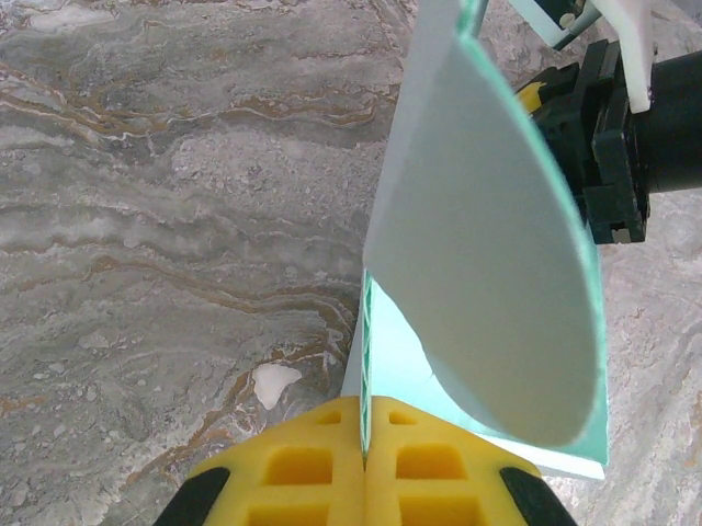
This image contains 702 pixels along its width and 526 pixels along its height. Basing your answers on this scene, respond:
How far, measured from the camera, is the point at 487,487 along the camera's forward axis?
5.8 cm

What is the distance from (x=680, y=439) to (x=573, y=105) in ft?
0.695

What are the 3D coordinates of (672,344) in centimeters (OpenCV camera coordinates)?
(20.8, 5.3, 27.9)

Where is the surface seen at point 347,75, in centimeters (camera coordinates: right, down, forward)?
(-0.6, -12.1, 27.6)

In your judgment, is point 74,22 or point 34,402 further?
point 74,22

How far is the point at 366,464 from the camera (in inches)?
2.54

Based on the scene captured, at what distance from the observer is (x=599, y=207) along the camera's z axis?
18.2cm

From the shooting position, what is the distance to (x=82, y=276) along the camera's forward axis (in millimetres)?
184

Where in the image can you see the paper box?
[494, 275]

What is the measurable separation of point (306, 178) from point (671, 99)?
0.552 feet

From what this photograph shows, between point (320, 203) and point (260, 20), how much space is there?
133 millimetres

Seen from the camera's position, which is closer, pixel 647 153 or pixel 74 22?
pixel 647 153

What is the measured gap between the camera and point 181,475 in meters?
0.170

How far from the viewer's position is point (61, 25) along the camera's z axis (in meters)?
0.225

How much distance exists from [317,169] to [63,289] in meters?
0.136

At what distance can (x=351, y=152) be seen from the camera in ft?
0.835

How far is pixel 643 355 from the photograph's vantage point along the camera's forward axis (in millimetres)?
268

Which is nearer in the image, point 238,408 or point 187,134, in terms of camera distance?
point 238,408
